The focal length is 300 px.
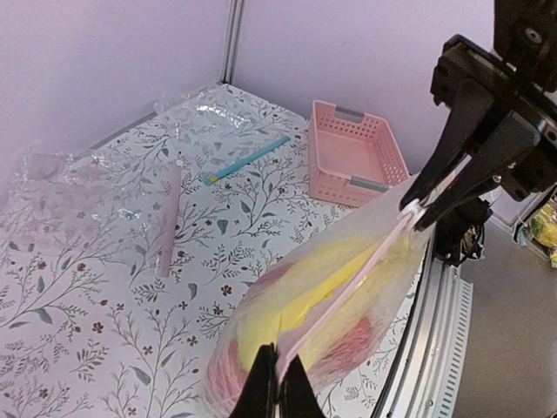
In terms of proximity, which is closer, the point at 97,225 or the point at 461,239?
the point at 97,225

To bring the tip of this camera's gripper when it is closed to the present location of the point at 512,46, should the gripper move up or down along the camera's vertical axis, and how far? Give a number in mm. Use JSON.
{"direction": "up", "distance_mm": 119}

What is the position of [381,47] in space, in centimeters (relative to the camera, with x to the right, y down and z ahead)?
(26.8, -40.0, 64.8)

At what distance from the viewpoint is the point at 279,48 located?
78.4 centimetres

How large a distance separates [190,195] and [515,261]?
0.812m

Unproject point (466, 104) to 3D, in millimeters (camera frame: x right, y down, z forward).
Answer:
(97, -51, 124)

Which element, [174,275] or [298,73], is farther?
[298,73]

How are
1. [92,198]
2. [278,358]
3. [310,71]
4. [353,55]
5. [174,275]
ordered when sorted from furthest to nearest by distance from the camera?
1. [310,71]
2. [353,55]
3. [92,198]
4. [174,275]
5. [278,358]

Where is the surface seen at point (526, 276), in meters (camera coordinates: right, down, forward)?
(0.656, 0.186, 0.568)

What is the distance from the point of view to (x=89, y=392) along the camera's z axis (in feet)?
0.897

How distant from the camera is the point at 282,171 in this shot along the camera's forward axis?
63.4cm

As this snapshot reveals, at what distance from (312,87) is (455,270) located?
24.16 inches

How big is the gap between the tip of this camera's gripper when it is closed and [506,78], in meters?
0.174

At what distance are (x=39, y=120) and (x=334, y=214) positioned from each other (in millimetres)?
611

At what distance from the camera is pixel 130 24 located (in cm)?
49.8

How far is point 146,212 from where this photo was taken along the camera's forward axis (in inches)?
19.07

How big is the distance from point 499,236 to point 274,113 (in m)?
0.716

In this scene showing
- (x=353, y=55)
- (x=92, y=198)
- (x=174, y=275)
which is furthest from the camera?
(x=353, y=55)

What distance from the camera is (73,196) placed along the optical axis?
0.468 metres

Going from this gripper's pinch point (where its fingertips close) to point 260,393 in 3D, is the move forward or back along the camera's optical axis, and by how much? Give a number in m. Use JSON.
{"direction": "back", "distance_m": 0.029}

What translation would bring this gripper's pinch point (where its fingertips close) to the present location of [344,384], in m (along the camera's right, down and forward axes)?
(0.095, 0.197, 0.260)

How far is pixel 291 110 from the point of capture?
0.891m

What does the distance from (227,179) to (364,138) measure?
16.21 inches

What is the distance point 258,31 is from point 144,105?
0.398m

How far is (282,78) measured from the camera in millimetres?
840

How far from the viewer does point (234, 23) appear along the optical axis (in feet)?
2.547
